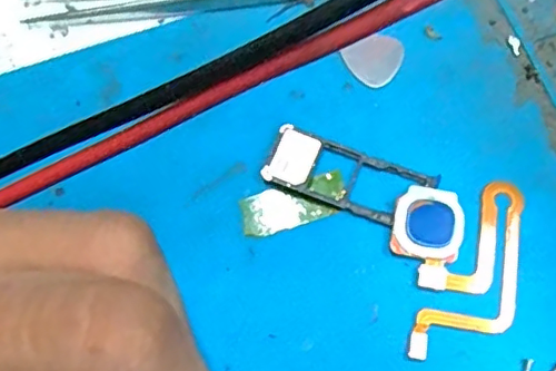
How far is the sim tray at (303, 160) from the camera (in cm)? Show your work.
Endpoints: (279, 129), (435, 187)
True size ≈ 3.8 cm
Apparent size = √((435 - 279)² + (187 - 129)²) = 166 px
Focal length ≈ 620 px
Distance from the camera = focal length × true size / apparent size = 620 × 3.8 / 166 = 14.2 cm
